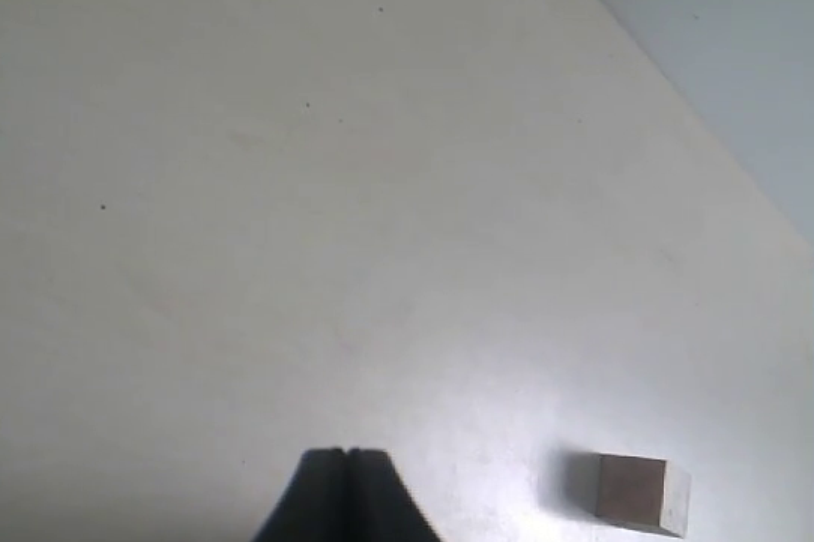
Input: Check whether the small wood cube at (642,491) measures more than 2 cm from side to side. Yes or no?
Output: Yes
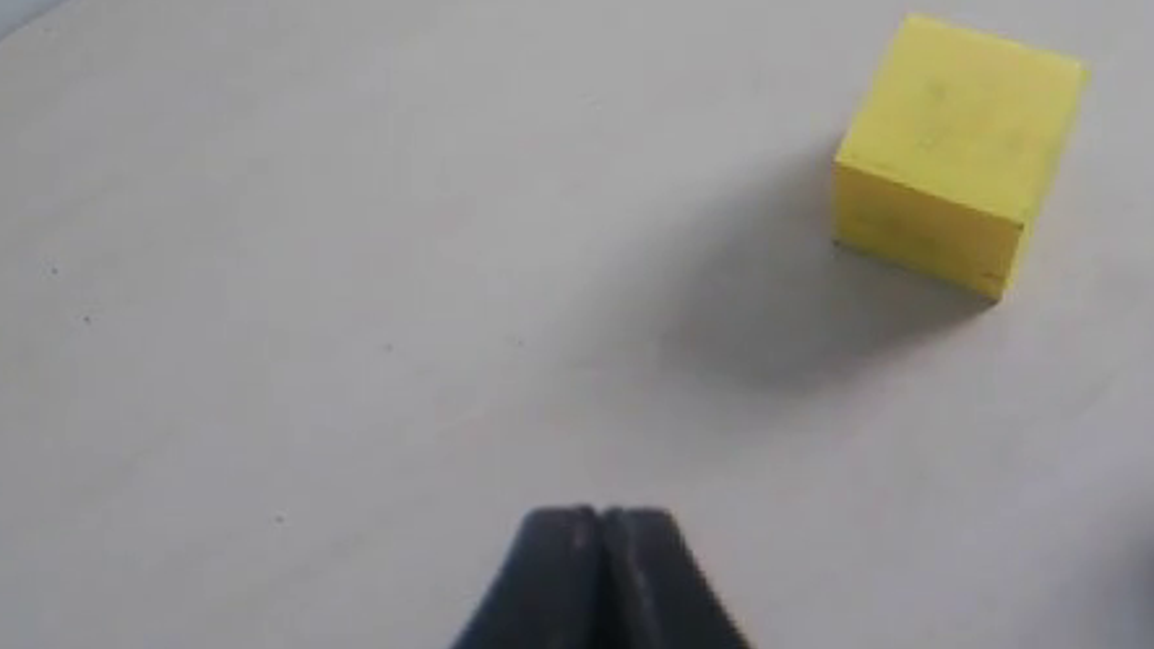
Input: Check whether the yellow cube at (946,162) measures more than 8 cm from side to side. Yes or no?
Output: No
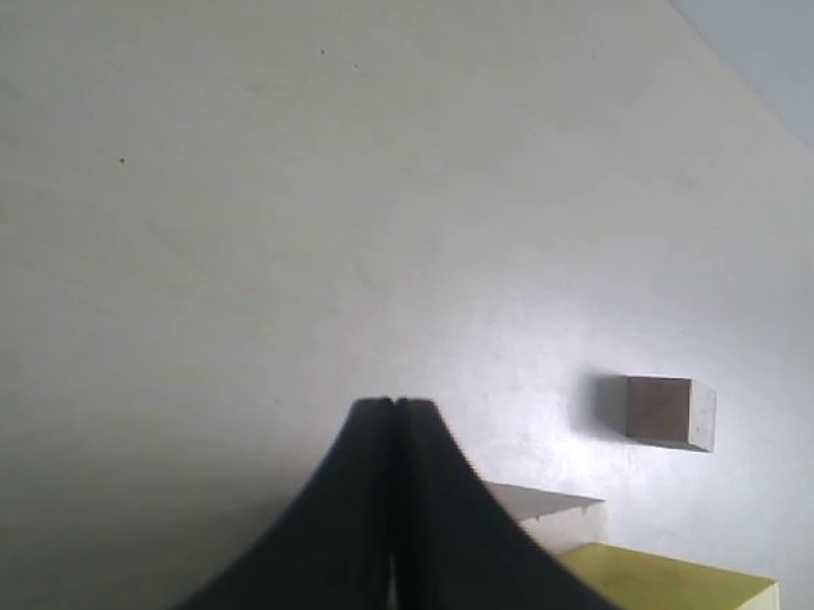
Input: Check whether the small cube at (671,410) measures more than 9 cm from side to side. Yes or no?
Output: No
